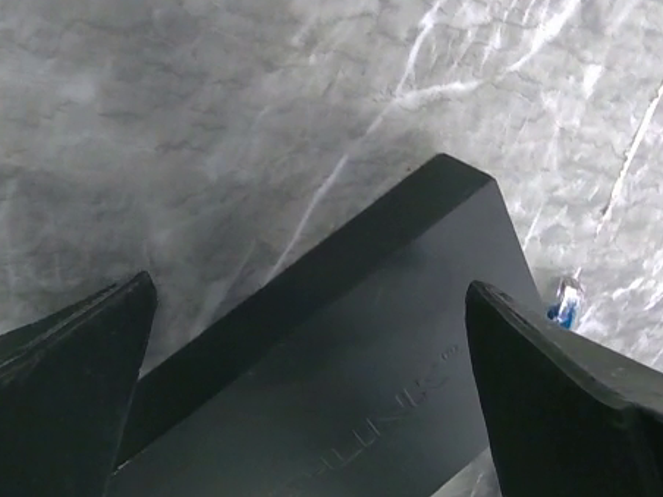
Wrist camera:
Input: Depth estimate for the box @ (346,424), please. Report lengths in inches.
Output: 7 inches
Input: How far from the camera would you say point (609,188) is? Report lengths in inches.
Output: 9 inches
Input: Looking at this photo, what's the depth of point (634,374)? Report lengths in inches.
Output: 3 inches
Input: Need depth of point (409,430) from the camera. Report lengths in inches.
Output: 7 inches
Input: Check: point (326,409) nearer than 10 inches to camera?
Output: yes
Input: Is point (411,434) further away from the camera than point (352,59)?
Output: yes
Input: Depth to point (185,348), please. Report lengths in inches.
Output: 6 inches
